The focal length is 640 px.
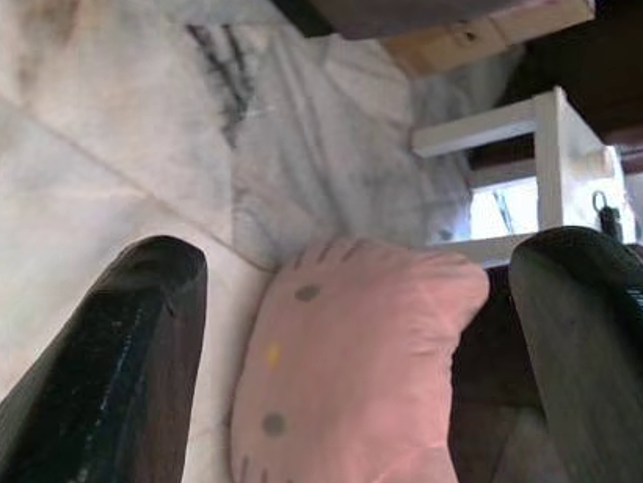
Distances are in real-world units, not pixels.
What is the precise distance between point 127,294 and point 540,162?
115.9cm

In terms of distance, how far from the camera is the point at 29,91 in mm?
727

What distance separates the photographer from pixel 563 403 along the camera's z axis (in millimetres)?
86

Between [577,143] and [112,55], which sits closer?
[112,55]

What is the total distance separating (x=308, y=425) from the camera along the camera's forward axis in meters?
0.797

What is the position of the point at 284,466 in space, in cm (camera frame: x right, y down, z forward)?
(-4.6, 28.0, 79.9)

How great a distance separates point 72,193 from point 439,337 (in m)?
0.491

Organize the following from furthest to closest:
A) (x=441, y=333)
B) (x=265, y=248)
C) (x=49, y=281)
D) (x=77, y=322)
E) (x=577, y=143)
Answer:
(x=577, y=143) → (x=265, y=248) → (x=441, y=333) → (x=49, y=281) → (x=77, y=322)

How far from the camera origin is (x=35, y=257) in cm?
71.3

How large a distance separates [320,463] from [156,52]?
1.900ft

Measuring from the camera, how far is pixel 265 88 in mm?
1018

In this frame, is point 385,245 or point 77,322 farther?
point 385,245

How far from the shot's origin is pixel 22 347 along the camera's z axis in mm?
691

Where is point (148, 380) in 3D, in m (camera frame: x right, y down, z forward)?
(-0.018, 0.015, 0.067)

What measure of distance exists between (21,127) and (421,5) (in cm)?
60.0

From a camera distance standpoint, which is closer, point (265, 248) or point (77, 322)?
point (77, 322)

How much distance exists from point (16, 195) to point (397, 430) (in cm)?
51.7

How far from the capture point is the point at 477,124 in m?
1.251

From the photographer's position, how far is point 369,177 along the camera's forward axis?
1.218 metres

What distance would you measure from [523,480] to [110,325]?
78.9 centimetres

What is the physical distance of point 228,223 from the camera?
933 millimetres

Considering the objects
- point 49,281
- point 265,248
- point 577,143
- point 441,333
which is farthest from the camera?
point 577,143

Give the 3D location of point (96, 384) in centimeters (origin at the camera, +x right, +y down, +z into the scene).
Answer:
(-2.2, 1.4, 6.1)
